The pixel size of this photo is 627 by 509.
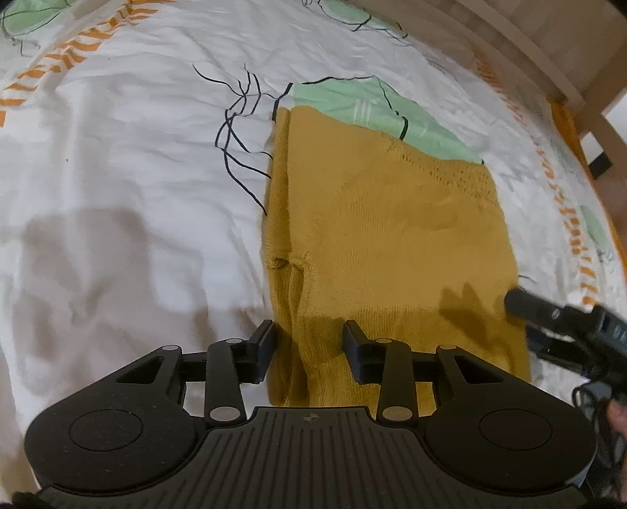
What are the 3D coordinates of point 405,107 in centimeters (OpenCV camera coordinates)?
(12.4, -20.6, 33.5)

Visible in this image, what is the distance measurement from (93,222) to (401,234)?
0.644ft

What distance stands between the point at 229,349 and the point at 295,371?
0.05 m

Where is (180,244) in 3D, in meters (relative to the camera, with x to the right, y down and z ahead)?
(-0.074, -0.011, 0.155)

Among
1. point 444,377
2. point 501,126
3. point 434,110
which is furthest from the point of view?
point 501,126

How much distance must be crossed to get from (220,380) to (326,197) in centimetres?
13.5

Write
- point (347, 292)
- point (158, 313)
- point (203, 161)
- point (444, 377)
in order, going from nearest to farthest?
point (444, 377), point (158, 313), point (347, 292), point (203, 161)

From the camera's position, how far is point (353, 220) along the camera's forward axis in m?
0.18

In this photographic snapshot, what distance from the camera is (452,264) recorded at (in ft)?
0.63

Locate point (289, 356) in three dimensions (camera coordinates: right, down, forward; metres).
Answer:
(-0.011, 0.048, 0.143)

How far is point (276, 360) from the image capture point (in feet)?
0.47

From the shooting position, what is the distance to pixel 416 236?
0.625 feet

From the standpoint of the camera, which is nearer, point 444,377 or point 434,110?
point 444,377

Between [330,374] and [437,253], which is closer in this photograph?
[330,374]

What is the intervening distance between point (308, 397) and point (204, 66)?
0.32 m

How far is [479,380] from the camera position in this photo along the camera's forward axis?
3.02 inches

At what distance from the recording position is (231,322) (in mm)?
149

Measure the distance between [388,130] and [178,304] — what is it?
26.2 cm

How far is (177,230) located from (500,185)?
0.36 metres

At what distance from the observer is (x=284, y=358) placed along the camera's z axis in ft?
0.47

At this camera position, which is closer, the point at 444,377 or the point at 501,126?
the point at 444,377

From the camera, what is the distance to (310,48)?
336mm

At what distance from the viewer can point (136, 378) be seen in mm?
75
